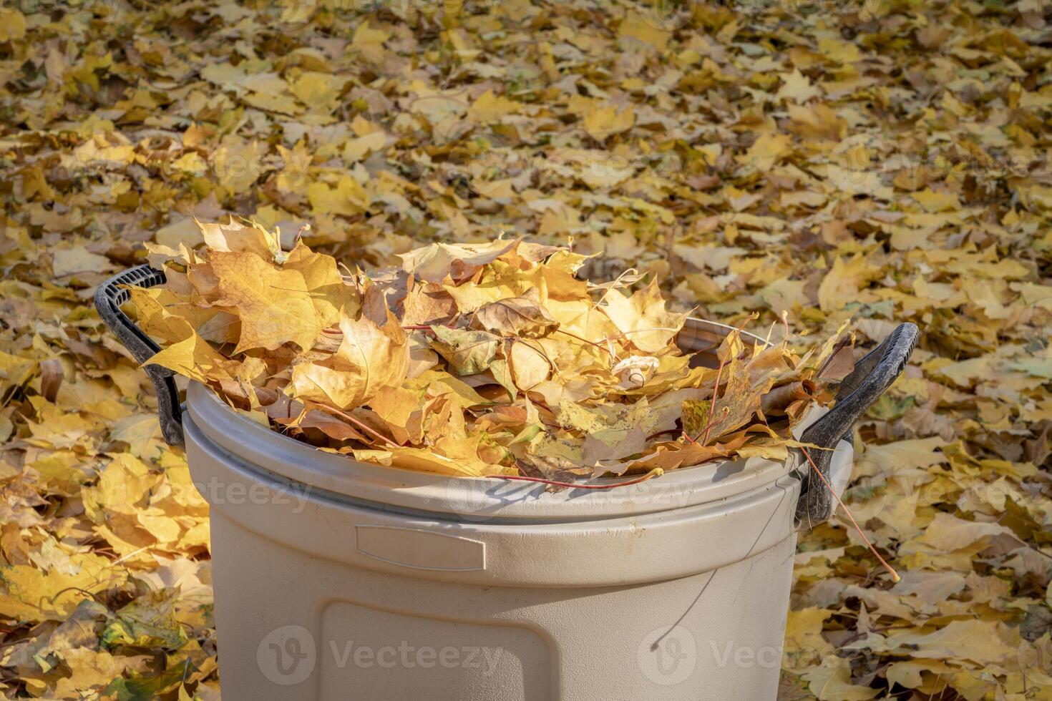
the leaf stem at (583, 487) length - 0.4 feet.
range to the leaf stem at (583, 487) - 4.0 feet.
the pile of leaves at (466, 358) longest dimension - 1.9 feet.
